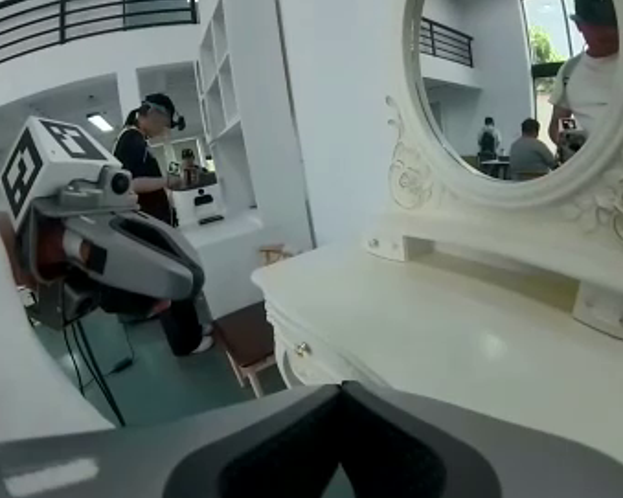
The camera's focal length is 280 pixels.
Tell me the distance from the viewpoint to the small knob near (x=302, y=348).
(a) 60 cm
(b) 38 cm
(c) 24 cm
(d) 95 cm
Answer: a
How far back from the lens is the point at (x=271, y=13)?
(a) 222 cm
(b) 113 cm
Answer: b
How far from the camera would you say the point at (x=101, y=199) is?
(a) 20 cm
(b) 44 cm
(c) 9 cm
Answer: a
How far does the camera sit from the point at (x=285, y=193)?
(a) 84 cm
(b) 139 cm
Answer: b
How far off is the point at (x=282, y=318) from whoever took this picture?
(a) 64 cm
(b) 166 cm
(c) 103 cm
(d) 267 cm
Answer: a
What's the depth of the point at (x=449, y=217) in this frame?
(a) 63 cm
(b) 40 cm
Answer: a
